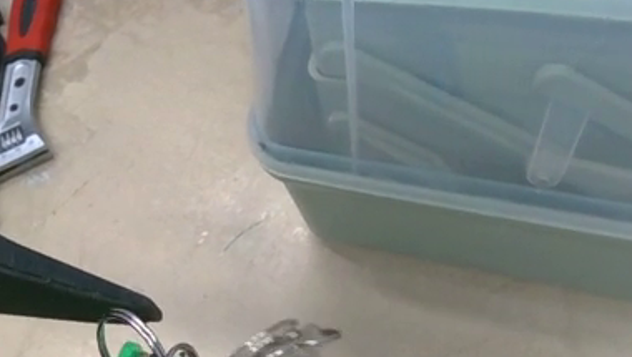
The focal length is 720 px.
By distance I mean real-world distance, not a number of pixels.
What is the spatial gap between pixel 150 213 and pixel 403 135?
0.202 metres

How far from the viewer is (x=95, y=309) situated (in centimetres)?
16.1

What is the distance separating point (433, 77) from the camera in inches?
10.17

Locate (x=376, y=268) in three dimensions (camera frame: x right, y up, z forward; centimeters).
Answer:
(3.1, -4.9, 40.4)

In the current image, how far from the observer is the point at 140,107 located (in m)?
0.470

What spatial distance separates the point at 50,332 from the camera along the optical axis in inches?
15.80

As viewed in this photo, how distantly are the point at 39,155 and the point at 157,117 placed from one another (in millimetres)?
82

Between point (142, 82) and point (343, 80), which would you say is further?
point (142, 82)

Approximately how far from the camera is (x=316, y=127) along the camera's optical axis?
0.292m

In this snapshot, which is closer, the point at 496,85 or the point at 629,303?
the point at 496,85

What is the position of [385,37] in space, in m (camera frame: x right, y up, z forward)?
(0.021, 0.045, 0.246)

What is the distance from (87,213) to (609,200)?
11.45 inches

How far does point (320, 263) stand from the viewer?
0.408m

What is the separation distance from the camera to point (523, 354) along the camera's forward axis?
0.376 m

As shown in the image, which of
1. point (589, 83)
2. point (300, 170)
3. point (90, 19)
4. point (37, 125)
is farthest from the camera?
point (90, 19)

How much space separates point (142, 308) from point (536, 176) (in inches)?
6.62

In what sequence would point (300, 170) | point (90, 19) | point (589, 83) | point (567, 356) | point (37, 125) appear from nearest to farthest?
point (589, 83)
point (300, 170)
point (567, 356)
point (37, 125)
point (90, 19)

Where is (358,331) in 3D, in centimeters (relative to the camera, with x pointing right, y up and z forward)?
(2.1, -8.1, 38.7)

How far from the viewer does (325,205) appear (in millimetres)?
353

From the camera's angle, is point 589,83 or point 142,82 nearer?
point 589,83

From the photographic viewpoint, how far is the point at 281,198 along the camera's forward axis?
0.429 metres

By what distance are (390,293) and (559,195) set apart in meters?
0.134

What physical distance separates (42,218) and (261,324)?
0.525 ft
